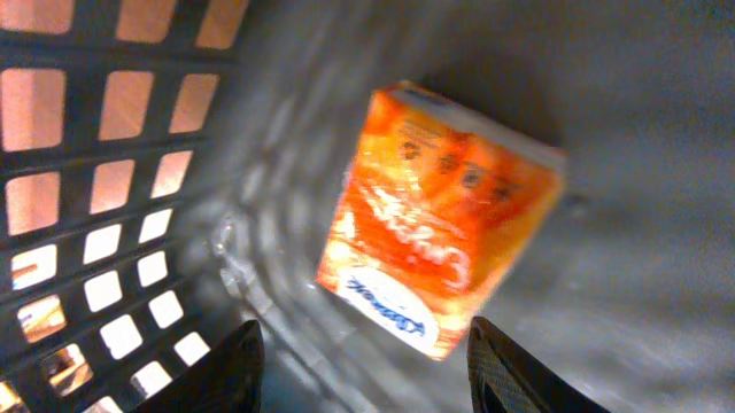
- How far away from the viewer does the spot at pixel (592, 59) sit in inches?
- 3.7 inches, roughly.
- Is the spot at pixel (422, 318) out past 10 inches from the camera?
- No.
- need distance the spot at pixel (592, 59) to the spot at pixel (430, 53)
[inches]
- Roughly 1.7 inches in a straight line.
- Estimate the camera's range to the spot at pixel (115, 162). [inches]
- Looks like 5.0 inches.
